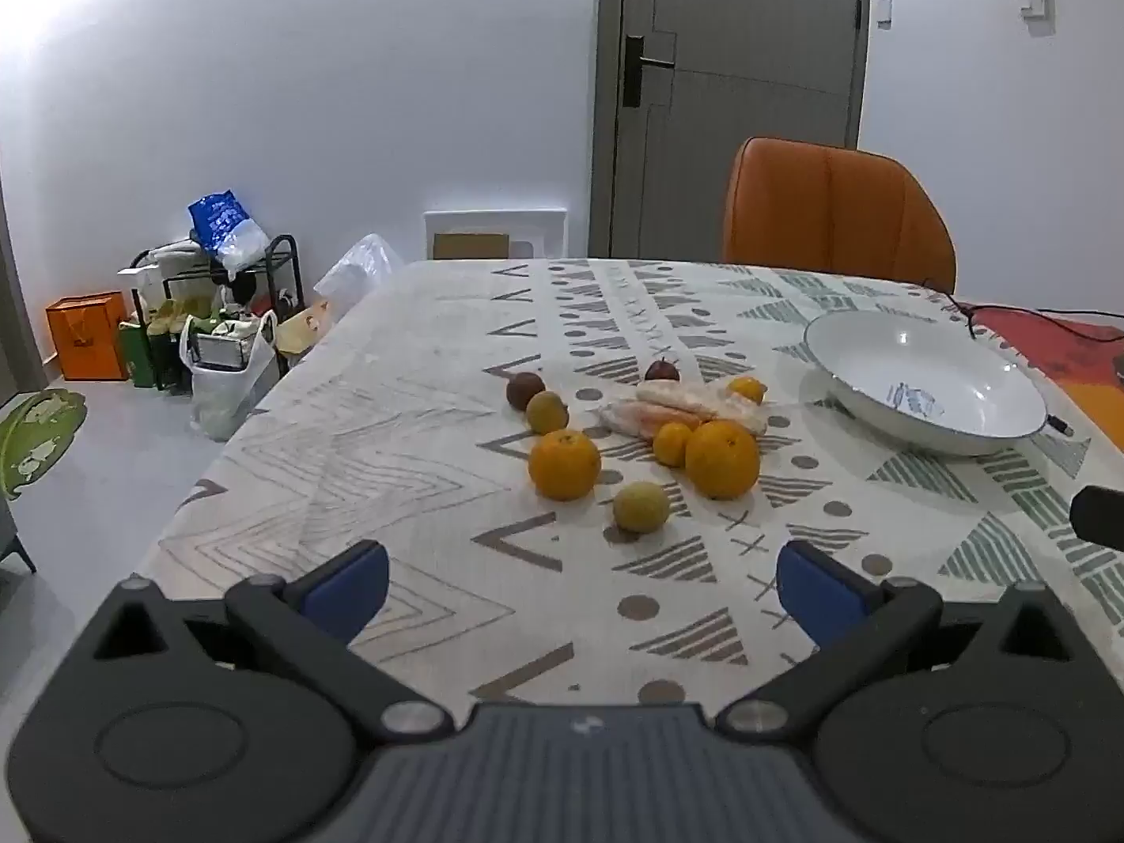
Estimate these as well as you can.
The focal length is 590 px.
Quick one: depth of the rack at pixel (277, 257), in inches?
70 in

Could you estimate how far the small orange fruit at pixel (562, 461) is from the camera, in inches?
12 in

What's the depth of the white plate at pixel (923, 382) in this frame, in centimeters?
45 cm

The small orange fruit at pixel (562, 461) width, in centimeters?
4 cm

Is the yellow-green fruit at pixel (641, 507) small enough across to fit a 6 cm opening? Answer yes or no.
Yes

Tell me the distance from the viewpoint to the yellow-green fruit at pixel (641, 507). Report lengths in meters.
0.29 m

